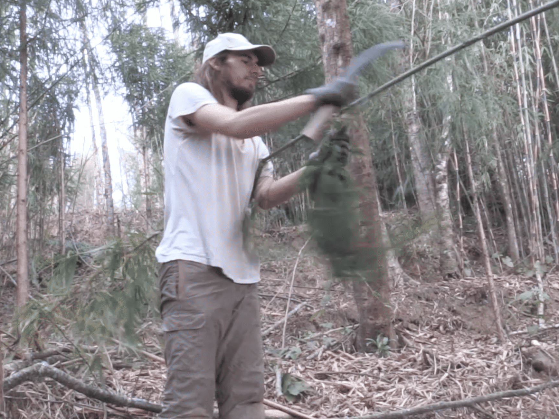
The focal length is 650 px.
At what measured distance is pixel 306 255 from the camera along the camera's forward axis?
91.7 inches

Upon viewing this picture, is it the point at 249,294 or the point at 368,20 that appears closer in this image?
the point at 249,294

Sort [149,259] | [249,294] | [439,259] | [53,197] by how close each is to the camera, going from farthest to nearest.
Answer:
1. [53,197]
2. [439,259]
3. [149,259]
4. [249,294]

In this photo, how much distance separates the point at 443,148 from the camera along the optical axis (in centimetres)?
638

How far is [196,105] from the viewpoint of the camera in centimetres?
208

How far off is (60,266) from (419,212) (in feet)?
5.01

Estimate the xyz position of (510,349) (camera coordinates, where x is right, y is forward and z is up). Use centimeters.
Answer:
(149, 420, -91)

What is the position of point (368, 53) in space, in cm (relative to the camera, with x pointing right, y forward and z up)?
(28, 204, 48)

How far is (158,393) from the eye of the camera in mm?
3206

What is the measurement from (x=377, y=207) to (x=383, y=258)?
1875 millimetres

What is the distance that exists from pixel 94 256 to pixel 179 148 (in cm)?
87

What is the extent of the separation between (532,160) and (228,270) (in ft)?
16.7

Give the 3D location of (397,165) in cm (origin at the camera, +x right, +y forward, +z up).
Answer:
(126, 703, 47)

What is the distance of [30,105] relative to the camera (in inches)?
212

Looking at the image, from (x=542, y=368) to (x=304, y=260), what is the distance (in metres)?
1.94

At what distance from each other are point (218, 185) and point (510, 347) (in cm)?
290

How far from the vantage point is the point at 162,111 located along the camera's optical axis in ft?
23.0

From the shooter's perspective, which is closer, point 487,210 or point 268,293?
point 268,293

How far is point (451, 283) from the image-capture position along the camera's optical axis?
6231mm

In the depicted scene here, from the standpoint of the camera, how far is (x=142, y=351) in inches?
134

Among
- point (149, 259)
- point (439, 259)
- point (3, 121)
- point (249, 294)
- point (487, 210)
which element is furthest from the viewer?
point (487, 210)

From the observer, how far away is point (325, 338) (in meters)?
4.61

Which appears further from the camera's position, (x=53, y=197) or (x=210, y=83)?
(x=53, y=197)
